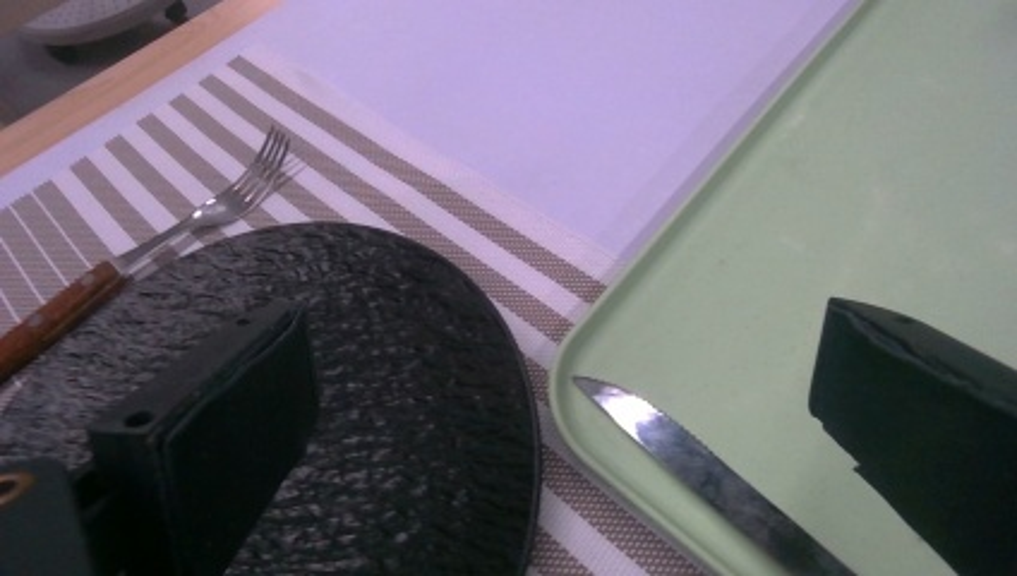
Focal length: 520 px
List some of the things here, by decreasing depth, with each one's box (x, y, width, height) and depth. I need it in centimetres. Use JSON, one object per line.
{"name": "fork with wooden handle", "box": [0, 127, 290, 257], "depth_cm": 28.5}
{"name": "striped placemat", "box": [0, 50, 698, 526], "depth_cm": 28.0}
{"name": "green tray", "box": [549, 0, 468, 576], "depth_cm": 23.3}
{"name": "silver knife", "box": [573, 377, 281, 197], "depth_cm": 18.3}
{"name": "black round plate", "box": [0, 223, 540, 353], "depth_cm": 18.2}

